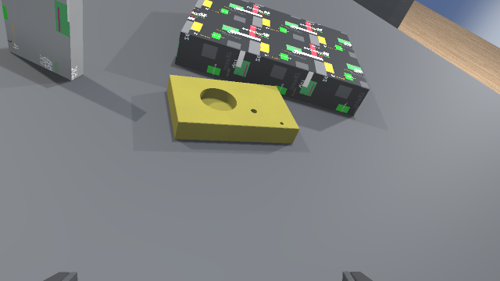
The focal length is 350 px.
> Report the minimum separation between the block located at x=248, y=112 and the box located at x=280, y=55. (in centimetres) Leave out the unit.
1.9
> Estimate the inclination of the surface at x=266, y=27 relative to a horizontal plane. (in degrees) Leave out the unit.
0
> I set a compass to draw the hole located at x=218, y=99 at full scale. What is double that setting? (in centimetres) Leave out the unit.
4.1
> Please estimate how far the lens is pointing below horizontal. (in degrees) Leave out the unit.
38
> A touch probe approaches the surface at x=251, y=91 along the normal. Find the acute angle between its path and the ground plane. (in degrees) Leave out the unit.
90
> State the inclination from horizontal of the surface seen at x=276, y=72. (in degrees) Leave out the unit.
90
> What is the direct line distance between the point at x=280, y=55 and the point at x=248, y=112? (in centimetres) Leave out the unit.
11.5
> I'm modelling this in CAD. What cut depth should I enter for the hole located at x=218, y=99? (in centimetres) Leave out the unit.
1.3
